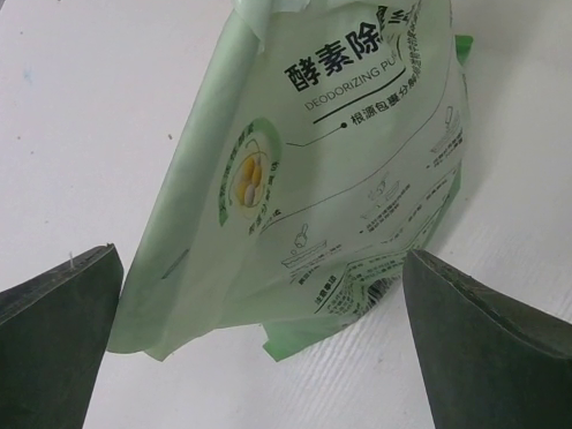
To reach the bag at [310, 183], the hand has to go right.
Projected onto the approach axis, the distance from the fingertips to the bag comes to five centimetres.
